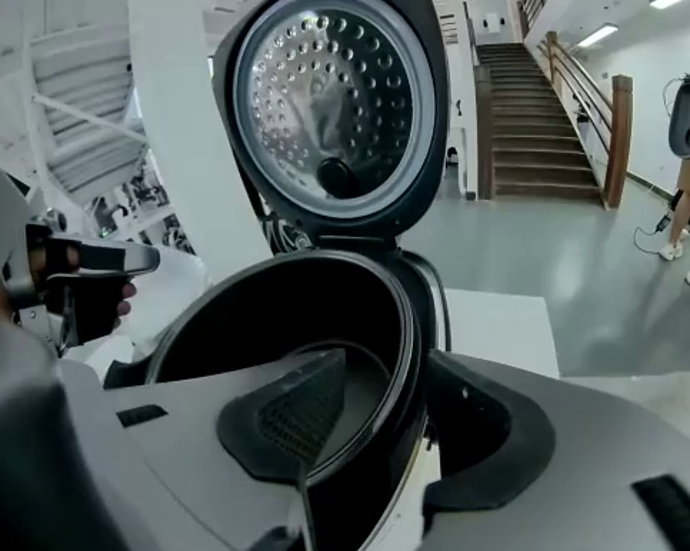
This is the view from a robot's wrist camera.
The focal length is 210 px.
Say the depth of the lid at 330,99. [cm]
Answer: ~16.0 cm.
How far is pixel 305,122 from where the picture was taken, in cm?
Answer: ~19.0 cm.
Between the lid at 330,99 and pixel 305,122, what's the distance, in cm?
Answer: ~4.1 cm.
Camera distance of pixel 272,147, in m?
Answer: ~0.232 m.
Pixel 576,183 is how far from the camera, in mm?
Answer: ~1314 mm.
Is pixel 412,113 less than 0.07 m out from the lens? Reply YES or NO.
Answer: NO.
